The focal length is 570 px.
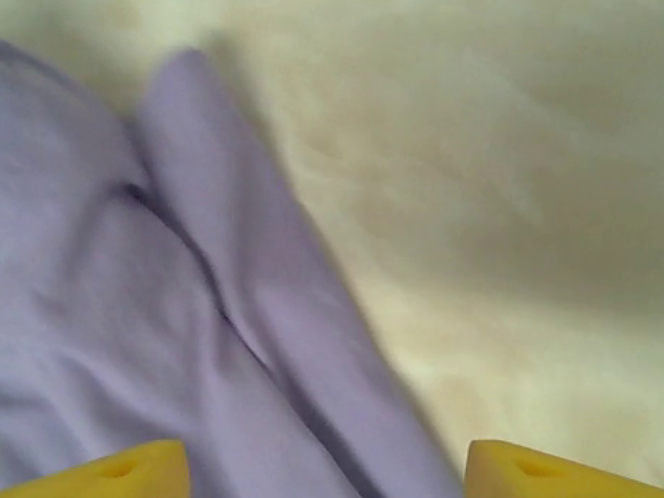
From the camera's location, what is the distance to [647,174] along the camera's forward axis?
0.563 ft

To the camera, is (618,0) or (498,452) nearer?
(498,452)

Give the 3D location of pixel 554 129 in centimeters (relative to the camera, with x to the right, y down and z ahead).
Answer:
(7.0, -3.7, 17.9)

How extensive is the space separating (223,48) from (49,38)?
0.245 ft

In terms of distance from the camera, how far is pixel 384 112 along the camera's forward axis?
7.51 inches

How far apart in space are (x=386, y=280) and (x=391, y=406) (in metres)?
0.04

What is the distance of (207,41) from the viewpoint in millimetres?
207

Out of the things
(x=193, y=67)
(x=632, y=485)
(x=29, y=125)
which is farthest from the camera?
(x=193, y=67)

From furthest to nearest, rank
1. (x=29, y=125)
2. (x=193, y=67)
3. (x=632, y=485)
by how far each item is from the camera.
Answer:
(x=193, y=67) → (x=29, y=125) → (x=632, y=485)

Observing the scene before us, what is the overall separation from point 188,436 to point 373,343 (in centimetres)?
6.5

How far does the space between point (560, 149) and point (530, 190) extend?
16mm

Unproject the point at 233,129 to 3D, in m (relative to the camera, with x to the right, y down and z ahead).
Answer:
(-0.034, -0.041, 0.197)

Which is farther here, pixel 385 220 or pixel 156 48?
pixel 156 48

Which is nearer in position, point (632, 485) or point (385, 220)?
point (632, 485)

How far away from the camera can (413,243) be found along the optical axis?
184 mm

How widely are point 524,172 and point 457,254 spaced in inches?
1.29

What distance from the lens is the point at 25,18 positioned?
8.89 inches

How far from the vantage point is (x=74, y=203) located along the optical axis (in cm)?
17.4

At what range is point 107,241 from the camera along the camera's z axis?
0.18 m

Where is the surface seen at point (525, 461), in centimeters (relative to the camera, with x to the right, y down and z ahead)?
(2.8, 3.0, 8.2)

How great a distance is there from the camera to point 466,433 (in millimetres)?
174

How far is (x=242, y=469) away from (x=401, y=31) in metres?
0.15

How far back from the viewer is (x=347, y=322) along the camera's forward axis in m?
0.18
